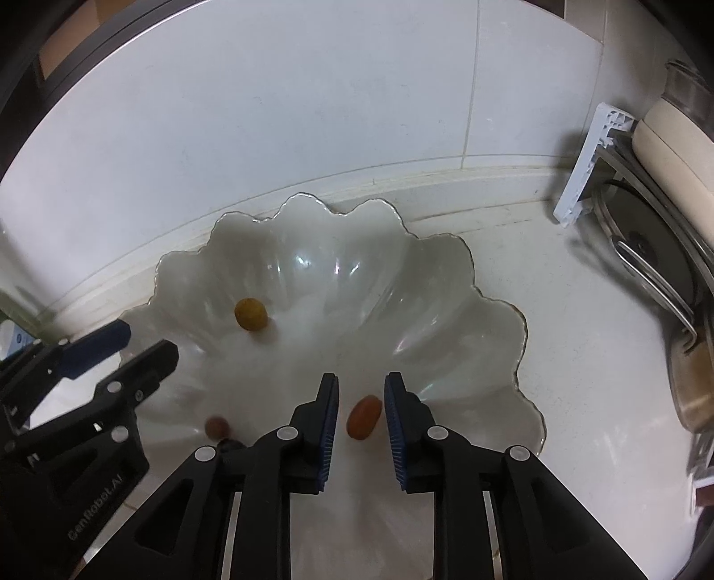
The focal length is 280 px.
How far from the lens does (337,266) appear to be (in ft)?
0.678

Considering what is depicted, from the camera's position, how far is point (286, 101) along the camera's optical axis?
15.3 cm

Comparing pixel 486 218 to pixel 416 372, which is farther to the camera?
pixel 486 218

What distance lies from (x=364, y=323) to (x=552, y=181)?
0.299 m

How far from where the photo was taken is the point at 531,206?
279 mm

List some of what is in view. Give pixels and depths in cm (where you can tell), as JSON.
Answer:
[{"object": "scalloped glass bowl", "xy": [499, 312]}, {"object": "small dark berry", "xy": [216, 427], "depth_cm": 16.6}, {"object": "yellow-brown fruit", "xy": [251, 314], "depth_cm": 19.8}, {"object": "tiled wall", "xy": [312, 111], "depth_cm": 16.6}]

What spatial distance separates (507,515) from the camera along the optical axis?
48 mm

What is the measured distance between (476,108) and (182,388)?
346 mm

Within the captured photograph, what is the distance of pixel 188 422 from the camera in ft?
0.548

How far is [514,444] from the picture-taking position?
109 mm

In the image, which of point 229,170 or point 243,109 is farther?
point 229,170

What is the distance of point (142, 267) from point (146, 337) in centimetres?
10.6

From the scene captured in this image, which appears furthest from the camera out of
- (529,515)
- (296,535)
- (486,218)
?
(486,218)

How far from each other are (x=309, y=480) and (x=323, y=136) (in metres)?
0.222

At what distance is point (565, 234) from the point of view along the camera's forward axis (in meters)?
0.255

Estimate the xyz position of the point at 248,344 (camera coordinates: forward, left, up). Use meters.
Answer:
(0.205, 0.089, -0.030)

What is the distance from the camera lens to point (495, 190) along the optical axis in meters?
0.260

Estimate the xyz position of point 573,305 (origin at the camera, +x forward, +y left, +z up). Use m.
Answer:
(0.209, -0.207, 0.001)
